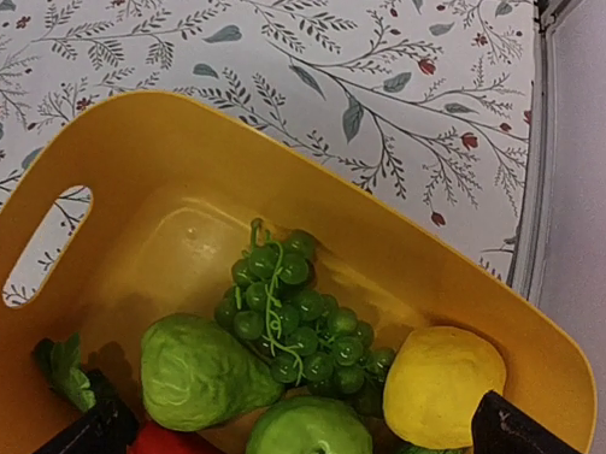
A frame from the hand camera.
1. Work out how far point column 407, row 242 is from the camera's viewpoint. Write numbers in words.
nineteen centimetres
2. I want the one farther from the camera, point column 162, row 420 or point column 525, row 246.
point column 525, row 246
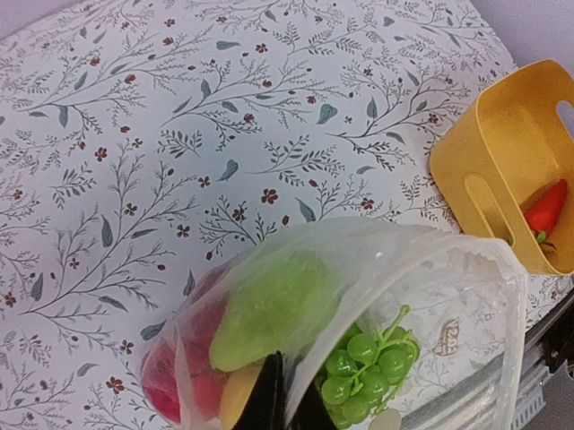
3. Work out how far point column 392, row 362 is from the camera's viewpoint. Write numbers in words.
sixteen centimetres
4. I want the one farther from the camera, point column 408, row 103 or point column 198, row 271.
point column 408, row 103
